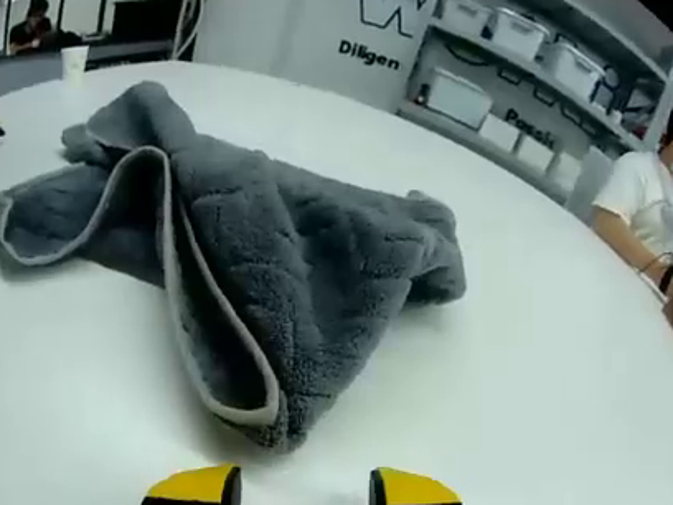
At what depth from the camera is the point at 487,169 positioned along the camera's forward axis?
798mm

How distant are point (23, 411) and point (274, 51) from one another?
281.2cm

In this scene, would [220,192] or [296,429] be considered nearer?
[296,429]

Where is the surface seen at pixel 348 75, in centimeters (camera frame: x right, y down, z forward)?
(13.0, -135.6, 241.8)

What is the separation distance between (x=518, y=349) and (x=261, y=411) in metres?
0.22

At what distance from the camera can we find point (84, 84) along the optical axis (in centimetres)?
55.6

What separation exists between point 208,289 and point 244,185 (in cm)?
5.0

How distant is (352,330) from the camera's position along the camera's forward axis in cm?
13.9

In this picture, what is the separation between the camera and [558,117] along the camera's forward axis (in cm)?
211.1

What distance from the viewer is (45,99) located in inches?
17.53

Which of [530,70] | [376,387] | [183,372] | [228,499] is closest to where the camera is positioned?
[228,499]

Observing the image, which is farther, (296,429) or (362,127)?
(362,127)

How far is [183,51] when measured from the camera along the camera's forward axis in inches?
89.89

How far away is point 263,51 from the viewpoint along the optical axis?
2358mm

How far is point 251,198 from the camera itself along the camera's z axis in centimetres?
15.0

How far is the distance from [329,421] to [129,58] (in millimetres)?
2750

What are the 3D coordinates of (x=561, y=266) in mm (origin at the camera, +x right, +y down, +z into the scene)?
(339, 6, 446)

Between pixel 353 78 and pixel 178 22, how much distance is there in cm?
145.7

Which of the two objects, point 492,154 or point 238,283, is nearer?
point 238,283

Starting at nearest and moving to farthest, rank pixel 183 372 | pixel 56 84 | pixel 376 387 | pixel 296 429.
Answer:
pixel 296 429 → pixel 183 372 → pixel 376 387 → pixel 56 84

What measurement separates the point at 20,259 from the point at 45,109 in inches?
18.43

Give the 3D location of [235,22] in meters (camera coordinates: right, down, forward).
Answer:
(-0.696, -1.839, 2.214)

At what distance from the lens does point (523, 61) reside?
1540 millimetres
